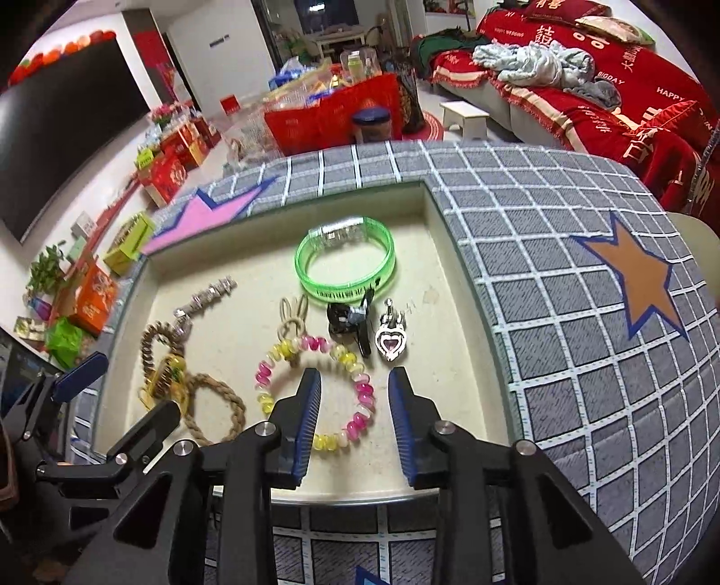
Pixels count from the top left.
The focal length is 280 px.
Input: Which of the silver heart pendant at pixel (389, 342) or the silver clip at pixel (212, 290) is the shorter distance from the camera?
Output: The silver heart pendant
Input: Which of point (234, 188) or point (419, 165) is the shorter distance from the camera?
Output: Point (419, 165)
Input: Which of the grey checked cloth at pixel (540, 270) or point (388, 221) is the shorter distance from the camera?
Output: The grey checked cloth at pixel (540, 270)
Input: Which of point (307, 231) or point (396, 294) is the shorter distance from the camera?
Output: Point (396, 294)
